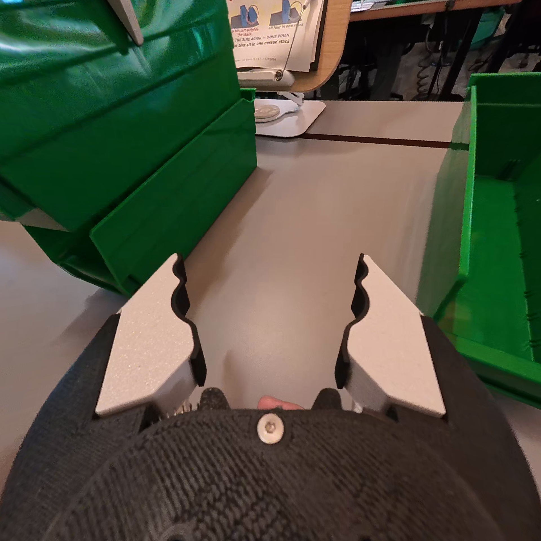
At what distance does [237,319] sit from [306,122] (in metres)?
0.423

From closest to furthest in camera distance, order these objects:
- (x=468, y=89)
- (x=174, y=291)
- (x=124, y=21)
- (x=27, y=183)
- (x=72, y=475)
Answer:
(x=72, y=475) → (x=174, y=291) → (x=27, y=183) → (x=124, y=21) → (x=468, y=89)

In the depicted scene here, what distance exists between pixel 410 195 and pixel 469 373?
0.286 meters

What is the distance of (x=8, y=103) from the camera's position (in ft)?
0.384

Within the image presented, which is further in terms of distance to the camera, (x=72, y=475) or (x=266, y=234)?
(x=266, y=234)

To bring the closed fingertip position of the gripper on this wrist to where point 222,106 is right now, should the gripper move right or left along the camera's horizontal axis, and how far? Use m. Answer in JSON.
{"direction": "left", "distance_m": 0.055}

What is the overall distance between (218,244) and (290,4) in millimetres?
324

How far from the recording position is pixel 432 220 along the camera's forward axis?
0.820 feet

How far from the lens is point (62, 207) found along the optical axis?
147 millimetres

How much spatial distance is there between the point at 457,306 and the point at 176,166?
28.3 centimetres

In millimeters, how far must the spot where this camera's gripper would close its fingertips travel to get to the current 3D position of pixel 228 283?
107

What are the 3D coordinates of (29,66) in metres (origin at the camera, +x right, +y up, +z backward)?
(-0.129, 0.109, -0.121)

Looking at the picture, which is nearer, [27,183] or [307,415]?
[307,415]

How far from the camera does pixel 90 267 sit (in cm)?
21.6

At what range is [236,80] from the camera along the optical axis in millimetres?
271

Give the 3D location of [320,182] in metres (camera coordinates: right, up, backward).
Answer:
(0.073, 0.129, -0.333)

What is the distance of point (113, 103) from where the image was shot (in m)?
0.160

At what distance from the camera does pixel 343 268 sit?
0.238 metres

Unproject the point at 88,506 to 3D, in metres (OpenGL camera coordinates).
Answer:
(-0.032, -0.041, -0.040)

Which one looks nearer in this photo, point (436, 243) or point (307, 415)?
point (307, 415)

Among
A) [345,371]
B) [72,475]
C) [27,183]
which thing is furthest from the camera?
[27,183]

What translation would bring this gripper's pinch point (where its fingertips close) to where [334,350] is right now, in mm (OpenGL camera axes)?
(54, -82, -38)

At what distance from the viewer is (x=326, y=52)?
30.0cm

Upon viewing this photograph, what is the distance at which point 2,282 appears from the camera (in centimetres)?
28.9

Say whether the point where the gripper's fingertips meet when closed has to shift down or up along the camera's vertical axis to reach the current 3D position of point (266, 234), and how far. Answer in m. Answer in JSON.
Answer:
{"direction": "up", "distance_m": 0.030}

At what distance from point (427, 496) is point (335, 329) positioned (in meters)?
0.163

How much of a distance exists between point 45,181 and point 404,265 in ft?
0.958
